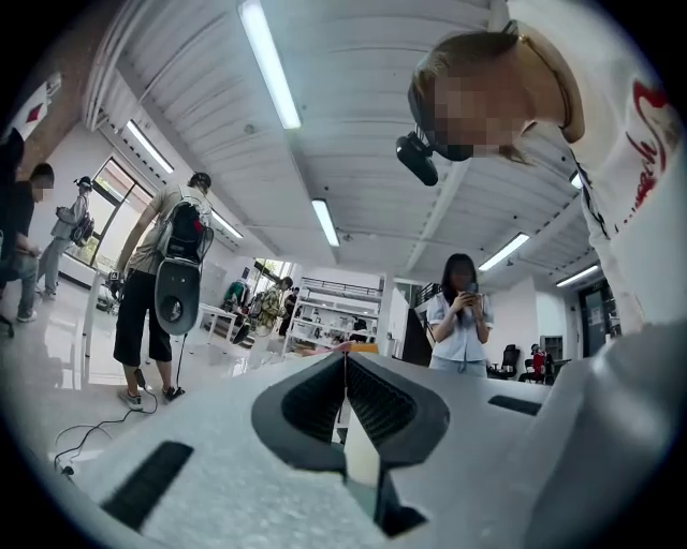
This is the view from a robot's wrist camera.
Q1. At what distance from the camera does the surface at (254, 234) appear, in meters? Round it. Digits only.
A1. 3.80

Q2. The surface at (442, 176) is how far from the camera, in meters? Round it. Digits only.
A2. 1.66

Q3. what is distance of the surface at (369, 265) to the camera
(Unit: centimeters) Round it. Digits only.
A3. 443

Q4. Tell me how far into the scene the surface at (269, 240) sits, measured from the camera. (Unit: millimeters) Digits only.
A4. 4308

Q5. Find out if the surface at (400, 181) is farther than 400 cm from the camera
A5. Nope

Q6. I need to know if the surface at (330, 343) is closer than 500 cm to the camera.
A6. Yep

